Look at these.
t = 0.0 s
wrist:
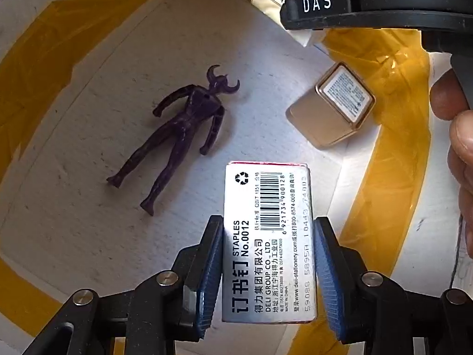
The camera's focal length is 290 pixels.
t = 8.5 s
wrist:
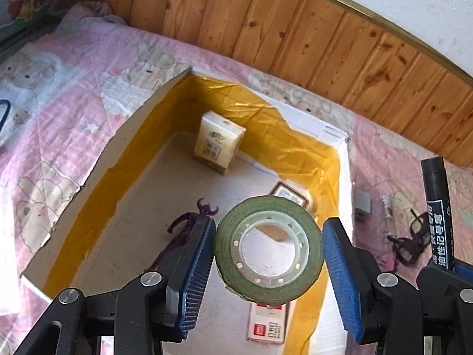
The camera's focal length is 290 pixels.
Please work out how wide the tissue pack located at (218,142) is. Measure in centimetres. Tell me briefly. I'd say 5.7 cm.
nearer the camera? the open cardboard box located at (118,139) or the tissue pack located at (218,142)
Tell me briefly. That would be the open cardboard box.
